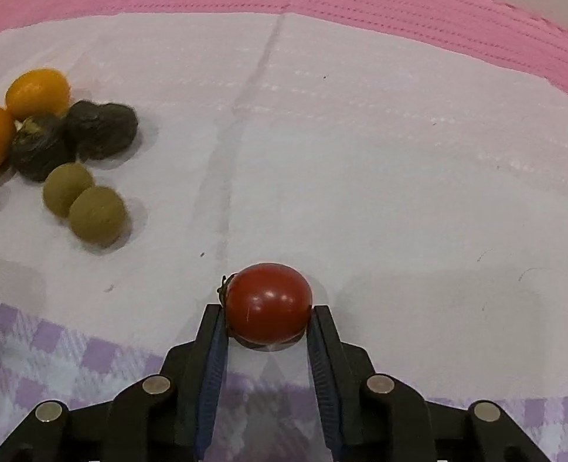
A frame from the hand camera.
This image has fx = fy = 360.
* **sensor-to-spot at (530,177) distance (m):** 0.175
* **farthest of the spot at (343,88) and the spot at (394,19):** spot at (394,19)
* **estimated depth of the spot at (499,136) (m):** 0.190
* **distance from camera to the spot at (527,254) (m):** 0.149
* **camera proximity the spot at (238,83) vs the spot at (457,374):** spot at (457,374)
* **direct distance the spot at (343,88)–the spot at (238,83) (m):** 0.062
* **the spot at (530,177) → the spot at (457,374) length (m):** 0.128
